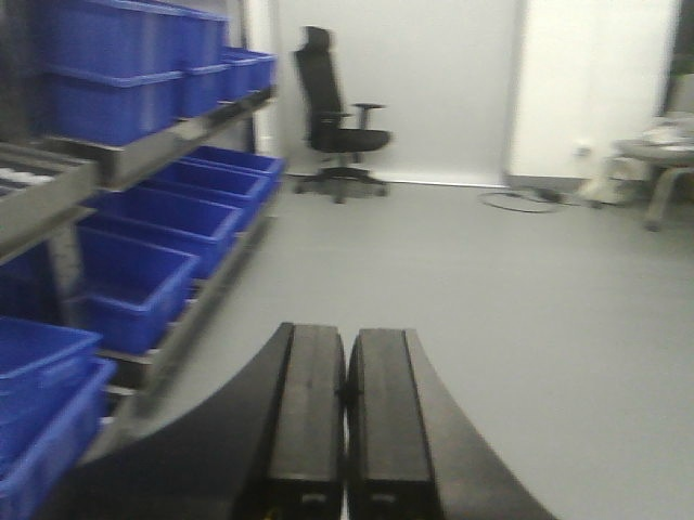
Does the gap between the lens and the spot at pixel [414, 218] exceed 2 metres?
Yes

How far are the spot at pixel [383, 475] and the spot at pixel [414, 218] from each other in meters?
Around 3.24 metres.

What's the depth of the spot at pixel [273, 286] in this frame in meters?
The spot at pixel [273, 286] sits about 2.32 metres away.

